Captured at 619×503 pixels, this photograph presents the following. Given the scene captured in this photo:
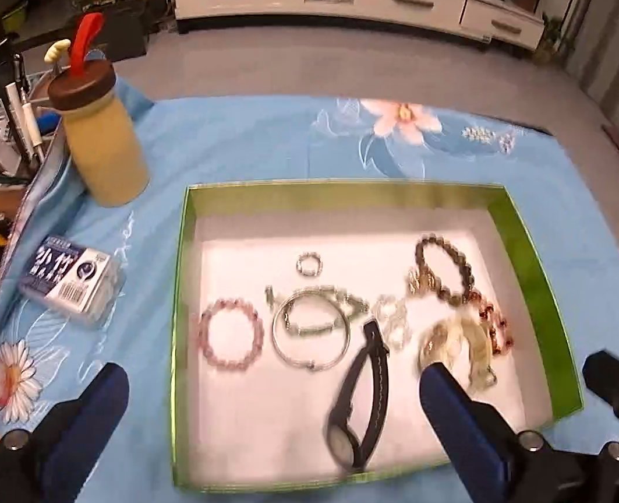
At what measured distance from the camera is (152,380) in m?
0.238

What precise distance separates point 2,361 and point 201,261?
20.8 centimetres

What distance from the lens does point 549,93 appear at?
161.7 cm

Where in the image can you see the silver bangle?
(312, 325)

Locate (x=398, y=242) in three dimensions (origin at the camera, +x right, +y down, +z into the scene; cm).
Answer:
(8.3, -0.8, 32.8)

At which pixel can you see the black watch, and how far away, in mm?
(360,398), 248 mm

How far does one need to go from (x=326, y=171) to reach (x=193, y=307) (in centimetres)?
20.5

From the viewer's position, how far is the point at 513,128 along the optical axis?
0.479 metres

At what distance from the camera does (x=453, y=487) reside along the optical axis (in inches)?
8.51

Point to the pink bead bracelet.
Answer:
[229,331]

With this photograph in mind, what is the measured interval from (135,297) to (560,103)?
2282mm

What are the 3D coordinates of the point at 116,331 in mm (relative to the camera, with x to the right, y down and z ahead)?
(-155, 65, 254)

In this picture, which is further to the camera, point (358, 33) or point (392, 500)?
point (358, 33)

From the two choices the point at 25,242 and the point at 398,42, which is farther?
the point at 398,42

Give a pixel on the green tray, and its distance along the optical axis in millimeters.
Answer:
(542, 296), 243 millimeters

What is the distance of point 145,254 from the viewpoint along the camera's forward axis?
295 millimetres

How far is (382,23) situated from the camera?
155.9 centimetres

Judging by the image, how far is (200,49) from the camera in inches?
53.59

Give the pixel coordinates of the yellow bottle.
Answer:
(104, 150)

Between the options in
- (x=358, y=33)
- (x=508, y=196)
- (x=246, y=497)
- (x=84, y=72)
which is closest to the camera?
(x=246, y=497)

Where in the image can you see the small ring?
(309,265)

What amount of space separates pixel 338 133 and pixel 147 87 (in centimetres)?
113.7

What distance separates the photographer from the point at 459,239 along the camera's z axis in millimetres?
338
